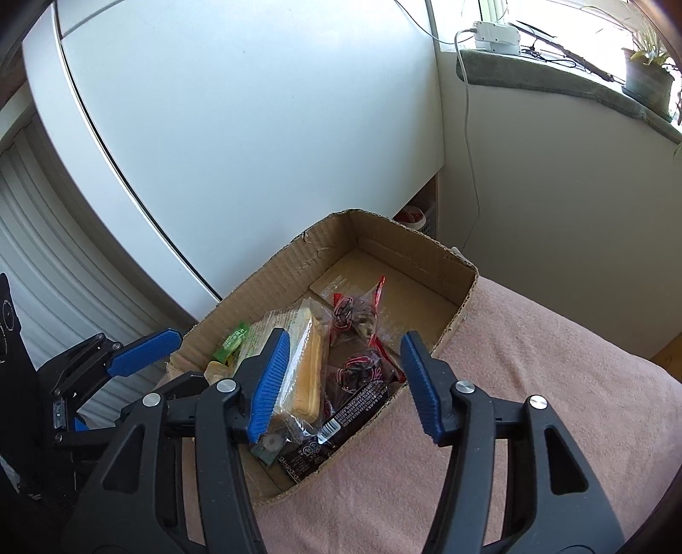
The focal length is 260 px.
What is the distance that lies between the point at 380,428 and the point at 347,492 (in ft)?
0.21

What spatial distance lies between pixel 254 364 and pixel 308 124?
1.005ft

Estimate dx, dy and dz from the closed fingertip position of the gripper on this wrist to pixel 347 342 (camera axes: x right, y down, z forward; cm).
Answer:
(0.3, 2.3, 7.7)

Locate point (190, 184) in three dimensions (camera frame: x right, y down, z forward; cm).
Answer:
(-15.5, -8.7, 22.6)

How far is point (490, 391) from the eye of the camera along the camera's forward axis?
18.1 centimetres

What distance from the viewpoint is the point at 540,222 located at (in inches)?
19.64

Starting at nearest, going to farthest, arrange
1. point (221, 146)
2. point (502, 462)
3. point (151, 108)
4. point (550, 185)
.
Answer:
point (502, 462) < point (151, 108) < point (221, 146) < point (550, 185)

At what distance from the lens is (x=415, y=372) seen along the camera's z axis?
0.303 ft

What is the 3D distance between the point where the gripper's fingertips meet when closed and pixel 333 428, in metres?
0.08

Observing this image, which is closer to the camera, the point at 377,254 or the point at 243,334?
the point at 243,334

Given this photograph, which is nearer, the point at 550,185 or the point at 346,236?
the point at 346,236

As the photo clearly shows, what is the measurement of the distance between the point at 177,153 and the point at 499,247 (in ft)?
2.44

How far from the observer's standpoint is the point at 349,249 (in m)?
0.32

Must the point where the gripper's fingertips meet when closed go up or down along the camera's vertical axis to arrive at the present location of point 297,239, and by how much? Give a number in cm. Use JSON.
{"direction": "up", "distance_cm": 6.7}

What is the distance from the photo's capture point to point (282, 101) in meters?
0.26

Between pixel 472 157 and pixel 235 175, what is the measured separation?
21.28 inches

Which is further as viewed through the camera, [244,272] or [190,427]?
[244,272]

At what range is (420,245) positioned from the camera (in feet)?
0.77

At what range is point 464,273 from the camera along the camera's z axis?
0.20 m

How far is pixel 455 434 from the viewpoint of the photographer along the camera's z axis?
0.06 meters

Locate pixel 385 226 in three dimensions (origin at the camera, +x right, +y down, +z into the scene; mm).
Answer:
(43, -43, 259)

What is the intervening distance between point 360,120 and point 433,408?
401 mm

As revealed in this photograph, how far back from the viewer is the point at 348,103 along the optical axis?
330 millimetres

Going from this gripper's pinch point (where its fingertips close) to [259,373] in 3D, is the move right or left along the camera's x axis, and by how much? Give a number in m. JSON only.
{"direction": "left", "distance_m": 0.030}

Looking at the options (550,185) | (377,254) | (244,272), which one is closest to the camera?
(377,254)

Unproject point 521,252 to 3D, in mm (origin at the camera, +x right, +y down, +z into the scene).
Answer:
(483, -45, 588)

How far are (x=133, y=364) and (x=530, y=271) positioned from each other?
817mm
